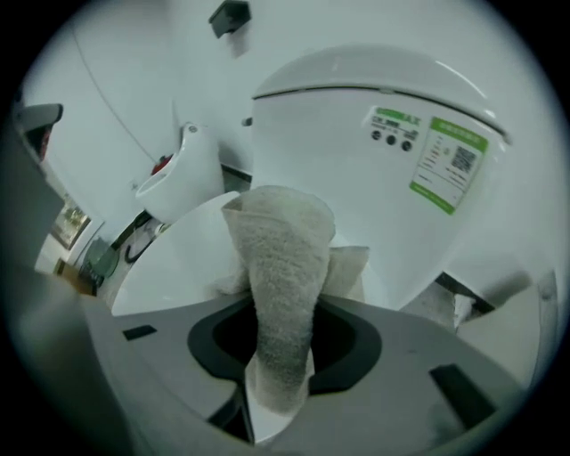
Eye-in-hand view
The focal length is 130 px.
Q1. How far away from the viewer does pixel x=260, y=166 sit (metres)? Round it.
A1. 0.29 m

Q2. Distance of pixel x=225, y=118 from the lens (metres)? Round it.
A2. 0.81 m

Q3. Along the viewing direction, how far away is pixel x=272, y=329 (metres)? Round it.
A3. 0.07 m

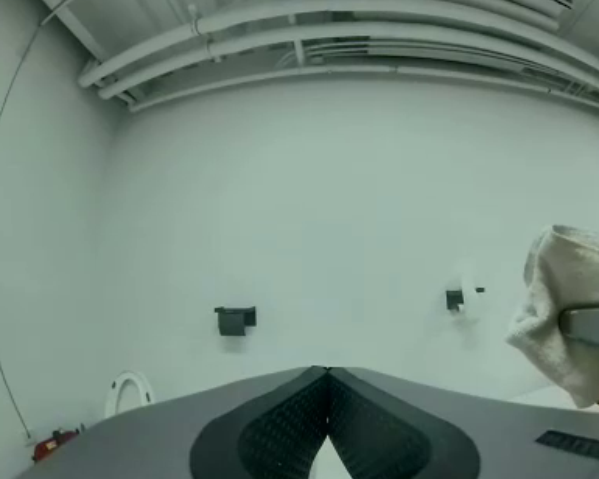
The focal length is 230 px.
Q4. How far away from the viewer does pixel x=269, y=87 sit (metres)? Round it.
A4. 1.53 m

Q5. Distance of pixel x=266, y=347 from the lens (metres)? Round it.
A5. 1.18 m

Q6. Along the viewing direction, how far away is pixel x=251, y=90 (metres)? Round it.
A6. 1.55 m

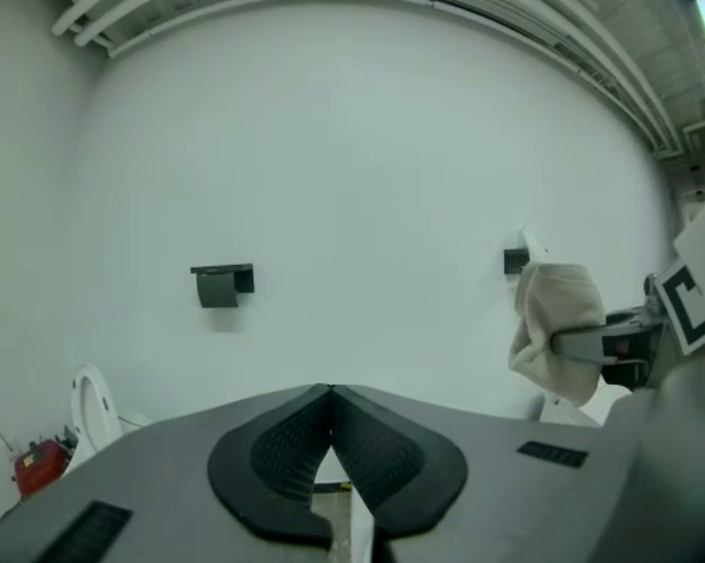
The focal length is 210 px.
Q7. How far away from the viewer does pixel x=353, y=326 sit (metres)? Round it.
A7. 0.76 m

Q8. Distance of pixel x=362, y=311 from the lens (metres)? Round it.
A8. 0.76 m

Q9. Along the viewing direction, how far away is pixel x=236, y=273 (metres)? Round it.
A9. 0.66 m

